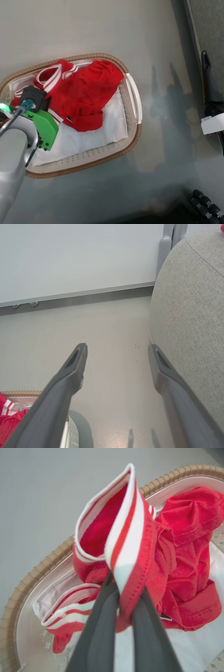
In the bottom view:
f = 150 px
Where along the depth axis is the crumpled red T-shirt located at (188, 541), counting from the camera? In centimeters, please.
18.5
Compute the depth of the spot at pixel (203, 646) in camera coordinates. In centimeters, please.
21.6
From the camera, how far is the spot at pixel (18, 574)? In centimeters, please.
28.5
